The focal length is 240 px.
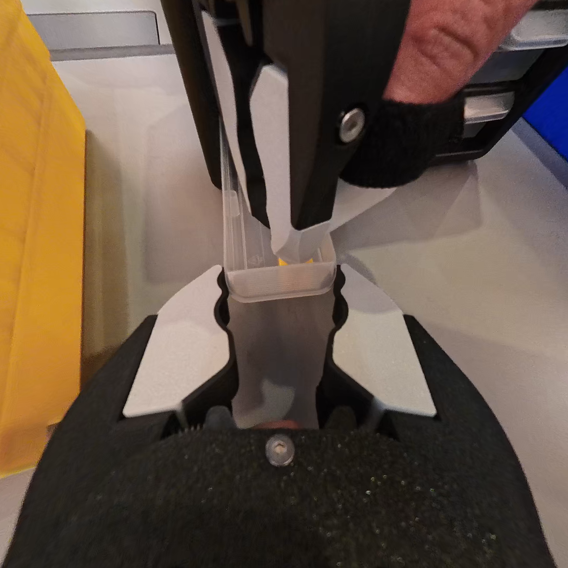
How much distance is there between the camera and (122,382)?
0.07 m

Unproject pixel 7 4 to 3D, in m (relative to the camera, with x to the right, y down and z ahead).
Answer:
(-0.175, -0.176, 0.150)

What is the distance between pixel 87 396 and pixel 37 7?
1.818ft

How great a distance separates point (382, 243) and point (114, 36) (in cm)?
42.5

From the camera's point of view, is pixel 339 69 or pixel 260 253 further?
pixel 260 253

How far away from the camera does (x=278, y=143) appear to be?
0.213ft

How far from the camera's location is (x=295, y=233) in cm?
8.5

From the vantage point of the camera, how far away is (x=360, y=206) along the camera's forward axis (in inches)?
3.86

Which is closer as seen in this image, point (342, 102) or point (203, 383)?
point (342, 102)

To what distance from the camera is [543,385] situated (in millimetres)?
160

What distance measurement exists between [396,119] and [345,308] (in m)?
0.06

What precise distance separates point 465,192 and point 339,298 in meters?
0.22

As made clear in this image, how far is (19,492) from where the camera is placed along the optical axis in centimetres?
12.3

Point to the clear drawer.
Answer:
(278, 278)

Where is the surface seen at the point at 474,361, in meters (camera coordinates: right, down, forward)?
(0.131, 0.053, 0.164)

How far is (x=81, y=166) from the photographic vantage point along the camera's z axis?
20.3cm

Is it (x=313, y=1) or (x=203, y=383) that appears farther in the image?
(x=203, y=383)

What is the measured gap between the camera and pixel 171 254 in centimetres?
18.5
